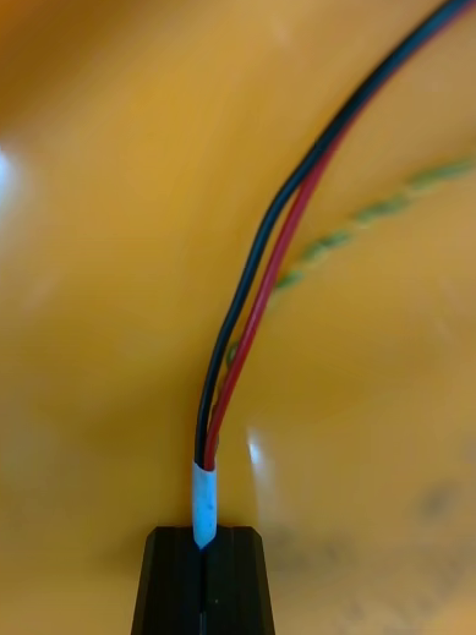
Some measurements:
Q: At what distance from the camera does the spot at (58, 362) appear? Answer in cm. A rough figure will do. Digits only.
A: 8
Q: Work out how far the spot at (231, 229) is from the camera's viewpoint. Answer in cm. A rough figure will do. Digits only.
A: 7
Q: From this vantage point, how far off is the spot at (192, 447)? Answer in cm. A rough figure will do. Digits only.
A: 9
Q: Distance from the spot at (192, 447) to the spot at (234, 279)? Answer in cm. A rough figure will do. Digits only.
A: 4
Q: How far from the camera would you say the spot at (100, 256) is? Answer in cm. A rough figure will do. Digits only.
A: 7
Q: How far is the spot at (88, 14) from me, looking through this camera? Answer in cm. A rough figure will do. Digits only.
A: 6
